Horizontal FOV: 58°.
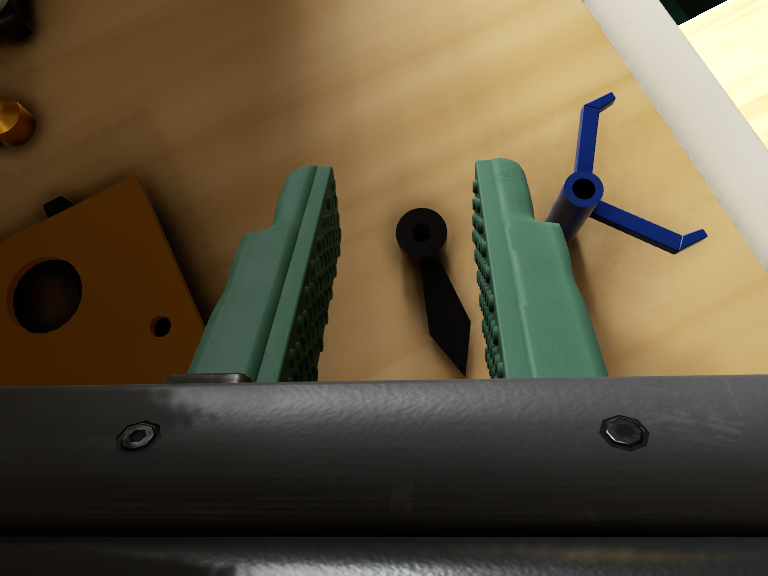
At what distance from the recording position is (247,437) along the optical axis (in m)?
0.073

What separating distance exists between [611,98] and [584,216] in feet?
0.146

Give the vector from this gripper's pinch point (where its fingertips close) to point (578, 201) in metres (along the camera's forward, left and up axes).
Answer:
(0.051, -0.055, 0.006)

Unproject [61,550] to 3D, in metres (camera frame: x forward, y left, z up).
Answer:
(0.063, 0.029, -0.024)

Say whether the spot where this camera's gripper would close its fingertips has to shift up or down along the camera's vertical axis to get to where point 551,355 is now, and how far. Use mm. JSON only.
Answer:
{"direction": "down", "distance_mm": 30}

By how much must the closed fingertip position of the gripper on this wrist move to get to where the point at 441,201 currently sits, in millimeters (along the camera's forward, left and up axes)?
(94, -16, 12)

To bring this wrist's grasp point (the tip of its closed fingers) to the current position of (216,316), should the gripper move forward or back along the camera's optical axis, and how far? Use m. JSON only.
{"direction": "back", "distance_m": 0.050}

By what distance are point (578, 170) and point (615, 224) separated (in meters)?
0.021

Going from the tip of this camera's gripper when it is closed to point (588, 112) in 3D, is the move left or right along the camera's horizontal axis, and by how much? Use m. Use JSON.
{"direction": "right", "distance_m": 0.063}

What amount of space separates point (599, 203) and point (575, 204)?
0.016 m

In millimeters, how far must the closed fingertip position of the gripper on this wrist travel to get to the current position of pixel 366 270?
92

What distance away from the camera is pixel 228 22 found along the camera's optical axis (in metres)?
0.283

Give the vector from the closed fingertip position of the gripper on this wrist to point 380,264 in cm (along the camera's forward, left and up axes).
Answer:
(9.1, 0.6, -1.2)

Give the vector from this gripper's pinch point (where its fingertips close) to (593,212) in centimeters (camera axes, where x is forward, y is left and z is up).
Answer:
(6.1, -6.2, 0.4)

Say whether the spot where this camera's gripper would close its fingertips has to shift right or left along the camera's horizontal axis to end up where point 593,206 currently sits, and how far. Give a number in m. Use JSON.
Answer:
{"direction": "right", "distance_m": 0.059}

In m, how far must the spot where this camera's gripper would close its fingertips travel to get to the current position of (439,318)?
0.088

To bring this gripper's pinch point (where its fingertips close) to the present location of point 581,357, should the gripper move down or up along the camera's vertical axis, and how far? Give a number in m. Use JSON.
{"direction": "down", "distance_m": 0.030}

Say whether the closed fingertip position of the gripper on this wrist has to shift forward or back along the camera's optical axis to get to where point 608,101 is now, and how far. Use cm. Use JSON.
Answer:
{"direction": "forward", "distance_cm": 7.1}

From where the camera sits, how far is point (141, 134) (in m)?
0.274

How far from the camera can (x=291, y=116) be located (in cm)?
27.0
